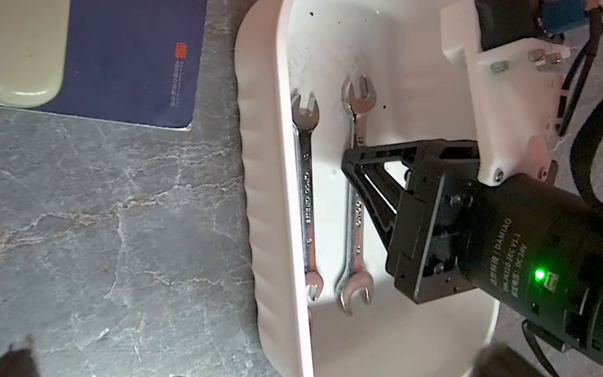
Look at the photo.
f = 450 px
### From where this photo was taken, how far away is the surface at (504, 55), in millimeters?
220 mm.

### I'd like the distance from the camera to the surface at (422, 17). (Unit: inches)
12.1 in.

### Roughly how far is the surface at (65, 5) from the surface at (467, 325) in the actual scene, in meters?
0.304 m.

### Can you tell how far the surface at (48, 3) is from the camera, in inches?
6.1 in.

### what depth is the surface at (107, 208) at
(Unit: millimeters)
227 mm.

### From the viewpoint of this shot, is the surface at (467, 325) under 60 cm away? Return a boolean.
True

